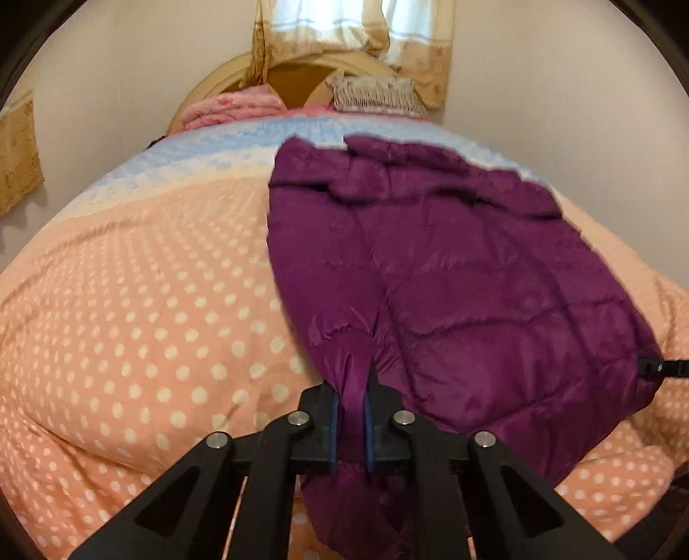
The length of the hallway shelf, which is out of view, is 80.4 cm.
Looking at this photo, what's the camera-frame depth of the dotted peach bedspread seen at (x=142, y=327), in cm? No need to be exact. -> 15
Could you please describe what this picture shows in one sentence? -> A black gripper holds part of a quilted, puffy purple item that is spread out on a bed with a dotted peach cover, with pillows and a curtained window in the background.
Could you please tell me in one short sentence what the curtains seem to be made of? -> The curtains seem to be made of fabric.
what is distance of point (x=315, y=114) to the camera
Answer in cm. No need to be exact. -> 114
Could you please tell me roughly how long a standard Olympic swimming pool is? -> 50 metres
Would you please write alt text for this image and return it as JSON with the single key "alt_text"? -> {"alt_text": "A black gripper pinching a puffy purple quilted item laid on a bed in a bedroom"}
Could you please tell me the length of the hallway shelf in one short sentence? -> The hallway shelf is 80.4 cm long.
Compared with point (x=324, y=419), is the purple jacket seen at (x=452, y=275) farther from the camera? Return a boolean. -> true
